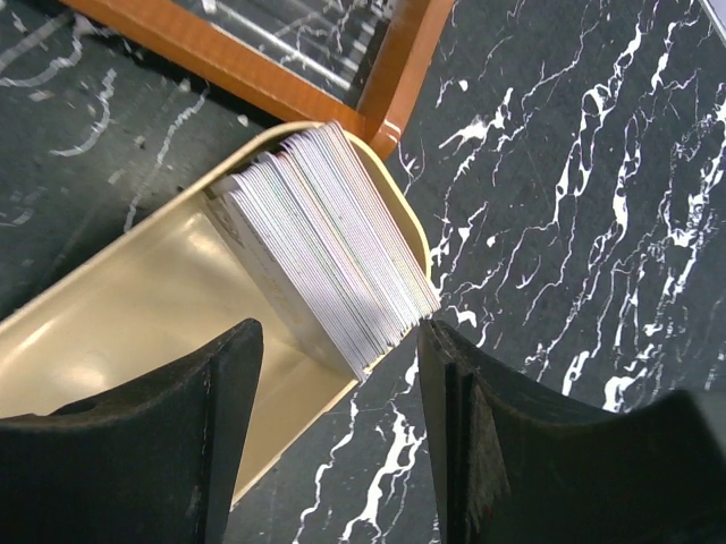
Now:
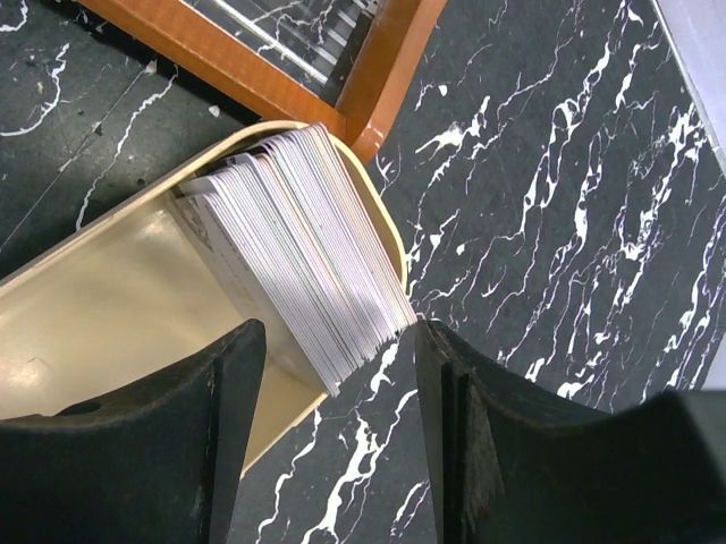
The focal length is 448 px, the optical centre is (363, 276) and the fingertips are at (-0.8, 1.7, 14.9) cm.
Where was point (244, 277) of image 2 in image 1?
[272, 268]
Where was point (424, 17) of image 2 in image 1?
[435, 14]
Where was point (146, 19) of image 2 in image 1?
[177, 41]
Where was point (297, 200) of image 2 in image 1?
[317, 193]
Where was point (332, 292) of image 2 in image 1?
[354, 281]
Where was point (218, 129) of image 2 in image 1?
[246, 137]
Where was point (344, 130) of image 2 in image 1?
[363, 129]
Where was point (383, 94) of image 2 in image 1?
[398, 90]
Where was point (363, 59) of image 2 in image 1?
[380, 61]
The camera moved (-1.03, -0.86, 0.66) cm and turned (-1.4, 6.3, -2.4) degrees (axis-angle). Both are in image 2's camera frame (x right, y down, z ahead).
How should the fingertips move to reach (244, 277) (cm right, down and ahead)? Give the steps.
Same point in image 1: (272, 268)
Lens distortion: small
Without the rotation = (272, 268) rotated by (1.4, -6.3, 2.4) degrees = (220, 252)
Parallax in y = 252 - 277 = -25 px
Pixels from centre = 252 - 276 = -24 px
Depth = (focal length * move down - pixels from centre * move ahead) / parallax = (448 * (-0.86) - (-24) * 0.66) / (-25) = (-385.28 - (-15.84)) / (-25) = -369.44 / (-25) = 14.8 cm
Right of the camera = (x - centre x) * depth / focal length = (244 - 363) * 14.8 / 448 = -3.9 cm
Down from the camera = (y - centre y) * depth / focal length = (277 - 276) * 14.8 / 448 = 0.0 cm
Offset = (right, down, depth) - fingertips = (-3.9, 0.0, 14.8) - (-0.8, 1.7, 14.9) = (-3.1, -1.7, -0.1) cm
Would closing now pinch that exact spot? maybe
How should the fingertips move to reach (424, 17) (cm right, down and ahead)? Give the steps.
Same point in image 1: (435, 14)
Lens distortion: small
Without the rotation = (435, 14) rotated by (1.4, -6.3, 2.4) degrees = (397, 5)
Parallax in x = 397 - 424 = -27 px
Pixels from centre = 397 - 363 = 34 px
Depth = (focal length * move right - pixels from centre * move ahead) / parallax = (448 * (-1.03) - 34 * 0.66) / (-27) = (-461.44 - 22.44) / (-27) = -483.88 / (-27) = 17.9 cm
Right of the camera ~ 2.5 cm
Down from the camera ~ -10.5 cm
Offset = (right, down, depth) - fingertips = (2.5, -10.5, 17.9) - (-0.8, 1.7, 14.9) = (3.3, -12.2, 3.0) cm
Would closing now pinch that exact spot? no
